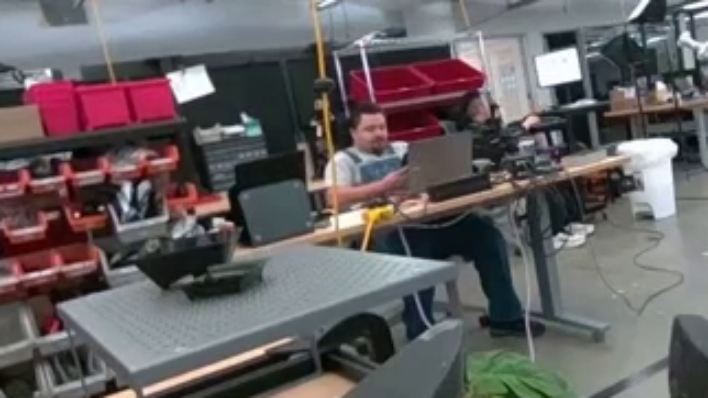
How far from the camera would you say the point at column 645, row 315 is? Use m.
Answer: about 2.967 m
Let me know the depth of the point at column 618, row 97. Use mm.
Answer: about 4851 mm
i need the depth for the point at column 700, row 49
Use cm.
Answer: about 482.1 cm
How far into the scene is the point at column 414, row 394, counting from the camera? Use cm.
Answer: about 7.7 cm
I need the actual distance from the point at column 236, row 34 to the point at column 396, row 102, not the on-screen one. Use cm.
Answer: about 165.5 cm
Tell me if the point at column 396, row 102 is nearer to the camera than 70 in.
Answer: nope
